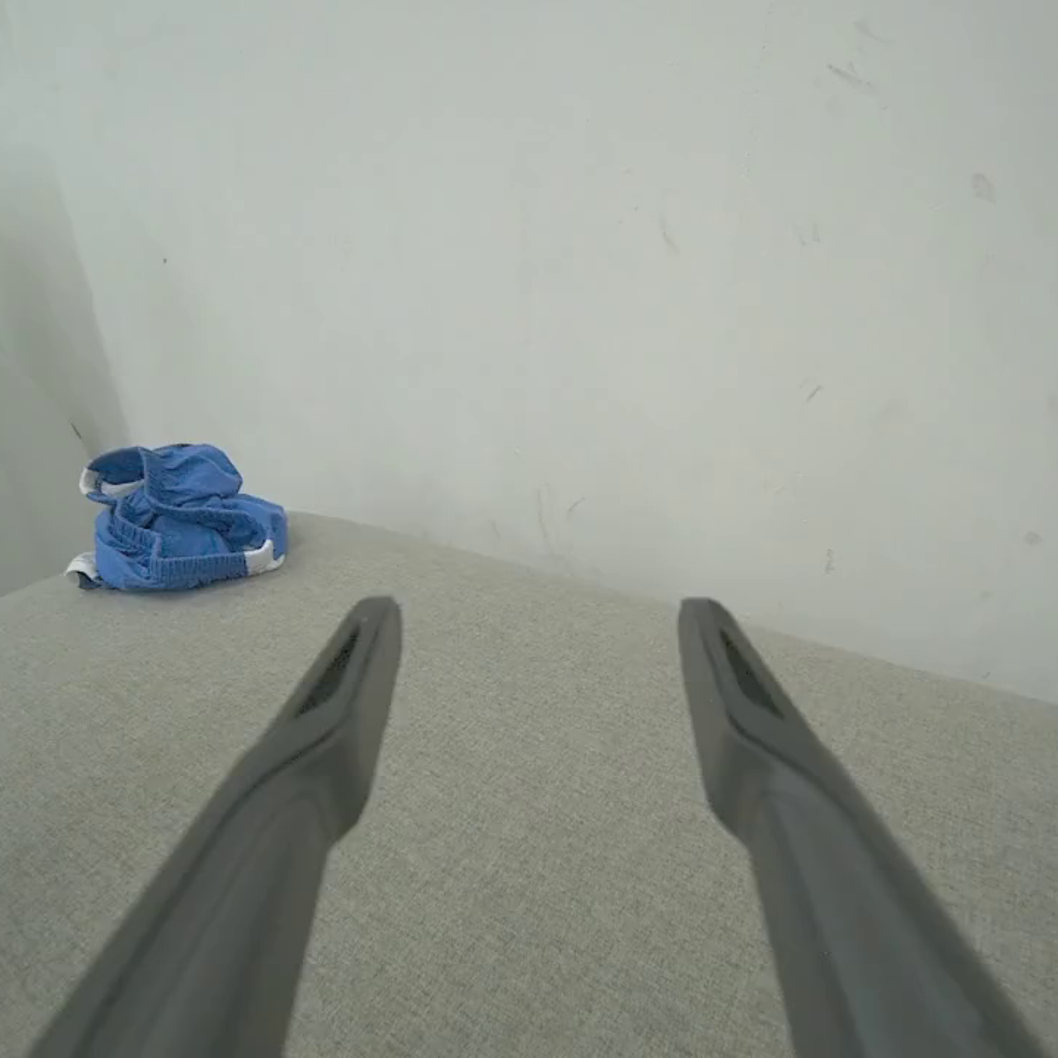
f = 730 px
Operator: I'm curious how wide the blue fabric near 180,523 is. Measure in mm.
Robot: Approx. 129mm
